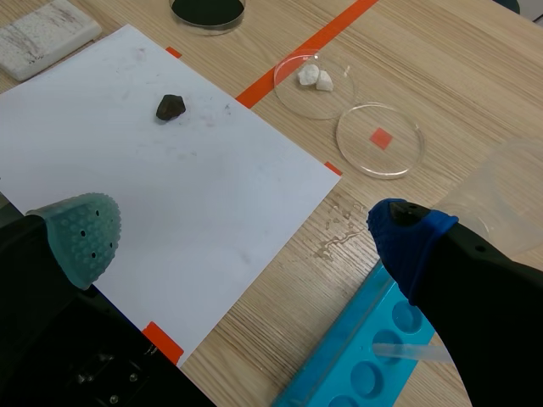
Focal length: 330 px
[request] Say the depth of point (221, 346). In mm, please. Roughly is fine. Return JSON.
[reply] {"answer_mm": 249}
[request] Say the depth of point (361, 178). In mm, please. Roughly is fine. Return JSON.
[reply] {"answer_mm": 324}
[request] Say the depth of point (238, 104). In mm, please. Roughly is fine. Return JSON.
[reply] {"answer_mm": 344}
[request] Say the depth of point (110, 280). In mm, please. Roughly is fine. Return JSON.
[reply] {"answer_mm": 259}
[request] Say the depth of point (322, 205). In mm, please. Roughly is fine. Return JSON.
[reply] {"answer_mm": 308}
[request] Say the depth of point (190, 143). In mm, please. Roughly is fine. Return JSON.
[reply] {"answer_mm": 319}
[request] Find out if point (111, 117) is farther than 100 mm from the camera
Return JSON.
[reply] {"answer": true}
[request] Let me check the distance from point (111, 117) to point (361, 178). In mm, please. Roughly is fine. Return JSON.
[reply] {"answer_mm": 251}
